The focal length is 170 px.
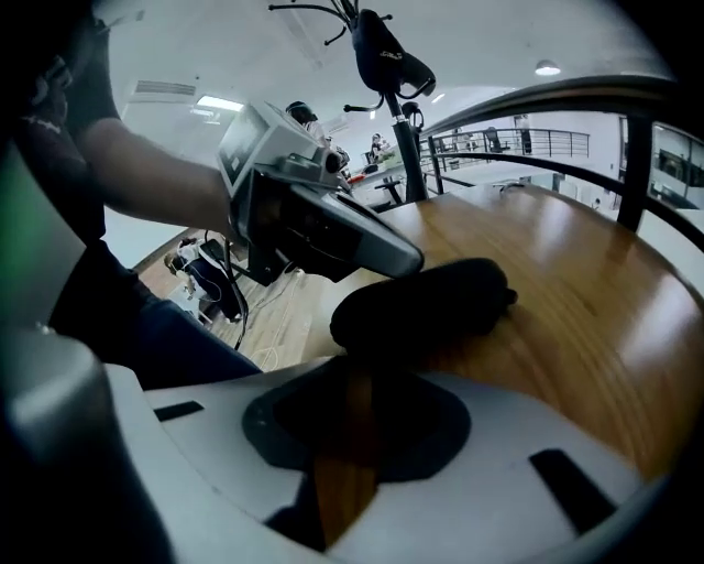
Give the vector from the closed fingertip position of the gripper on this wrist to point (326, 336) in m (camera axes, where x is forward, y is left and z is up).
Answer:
(0.089, 0.031, -0.022)

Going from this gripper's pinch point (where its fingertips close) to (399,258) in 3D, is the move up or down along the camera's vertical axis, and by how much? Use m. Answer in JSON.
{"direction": "up", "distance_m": 0.064}

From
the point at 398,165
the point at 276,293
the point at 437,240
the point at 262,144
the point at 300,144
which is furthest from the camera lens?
the point at 276,293

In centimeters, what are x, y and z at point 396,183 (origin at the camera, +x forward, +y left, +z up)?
(140.9, -36.6, 85.4)

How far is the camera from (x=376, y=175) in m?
1.623

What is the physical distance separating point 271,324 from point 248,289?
4.699 feet

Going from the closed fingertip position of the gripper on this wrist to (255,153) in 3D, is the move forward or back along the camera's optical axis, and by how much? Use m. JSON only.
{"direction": "back", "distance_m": 0.028}

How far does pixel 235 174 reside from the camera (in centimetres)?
8.6

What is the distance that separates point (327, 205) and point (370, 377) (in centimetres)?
14.7

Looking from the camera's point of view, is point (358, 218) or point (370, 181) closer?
point (358, 218)

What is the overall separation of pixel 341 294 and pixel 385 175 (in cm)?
177.7

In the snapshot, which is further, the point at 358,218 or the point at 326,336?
the point at 326,336

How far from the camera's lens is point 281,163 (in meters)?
0.097

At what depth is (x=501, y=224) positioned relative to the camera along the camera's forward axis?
230mm

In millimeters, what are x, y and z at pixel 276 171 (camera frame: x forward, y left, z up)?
(93, 53, 69)

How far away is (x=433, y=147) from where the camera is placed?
3.663 ft

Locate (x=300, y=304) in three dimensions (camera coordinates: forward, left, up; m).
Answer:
(1.571, 0.554, -0.288)

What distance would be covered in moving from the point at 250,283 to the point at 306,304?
181.5cm

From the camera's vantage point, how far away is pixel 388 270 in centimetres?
10.6

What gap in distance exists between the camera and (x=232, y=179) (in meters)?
0.087

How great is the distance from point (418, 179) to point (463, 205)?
190 millimetres

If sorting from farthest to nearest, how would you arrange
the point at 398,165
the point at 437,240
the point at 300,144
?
the point at 398,165 > the point at 437,240 > the point at 300,144

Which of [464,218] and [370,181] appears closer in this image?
[464,218]

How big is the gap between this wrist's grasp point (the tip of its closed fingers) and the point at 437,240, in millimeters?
240

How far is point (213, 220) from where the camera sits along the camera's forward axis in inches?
4.33

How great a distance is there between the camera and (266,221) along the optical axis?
104mm

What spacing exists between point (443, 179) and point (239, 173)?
1.563m
